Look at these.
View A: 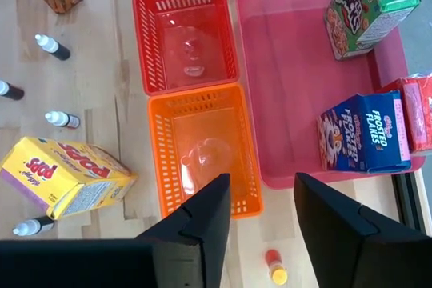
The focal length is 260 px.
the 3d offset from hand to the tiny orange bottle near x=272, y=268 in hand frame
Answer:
Relative to the jaws and in their own frame, the tiny orange bottle near x=272, y=268 is 2.1 cm right, 17.1 cm down and 12.1 cm forward.
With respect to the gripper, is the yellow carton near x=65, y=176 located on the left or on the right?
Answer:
In the photo, the yellow carton near x=65, y=176 is found to the left of the gripper.
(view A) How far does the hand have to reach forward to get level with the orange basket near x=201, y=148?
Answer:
The axial distance from the jaws to the orange basket near x=201, y=148 is 22.9 cm.
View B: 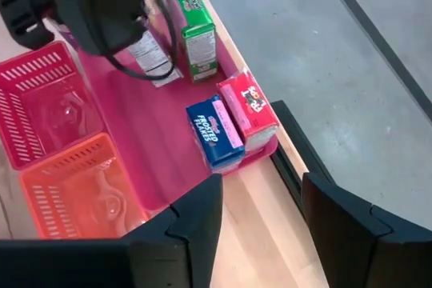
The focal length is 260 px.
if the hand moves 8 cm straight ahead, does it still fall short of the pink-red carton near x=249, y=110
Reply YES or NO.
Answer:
YES.
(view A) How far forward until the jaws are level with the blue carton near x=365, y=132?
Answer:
Measured along the approach axis, the fingertips are short of the blue carton near x=365, y=132 by 12.0 cm.
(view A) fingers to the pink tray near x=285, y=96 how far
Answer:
Measured at the fingertips, my distance to the pink tray near x=285, y=96 is 26.8 cm.
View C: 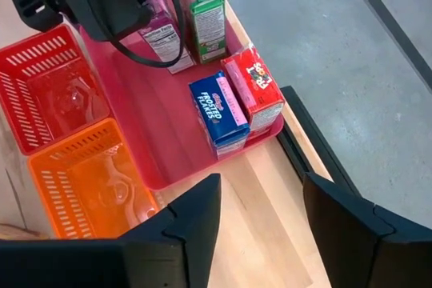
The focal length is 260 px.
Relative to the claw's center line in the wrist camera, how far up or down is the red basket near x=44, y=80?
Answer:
Seen from the wrist camera, the red basket near x=44, y=80 sits off the gripper axis vertically, at 0.9 cm up.
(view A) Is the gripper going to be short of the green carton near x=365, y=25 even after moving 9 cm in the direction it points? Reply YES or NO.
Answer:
YES.
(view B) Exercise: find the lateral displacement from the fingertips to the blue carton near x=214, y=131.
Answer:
The lateral move that lines the hand up with the blue carton near x=214, y=131 is 4.0 cm left.
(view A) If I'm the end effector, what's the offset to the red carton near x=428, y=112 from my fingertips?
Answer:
Your fingertips get to the red carton near x=428, y=112 if you move the hand 15.1 cm right, 0.1 cm up and 12.5 cm forward.
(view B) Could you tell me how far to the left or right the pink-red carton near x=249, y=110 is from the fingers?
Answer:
Relative to the jaws, the side-to-side position of the pink-red carton near x=249, y=110 is 0.6 cm left.
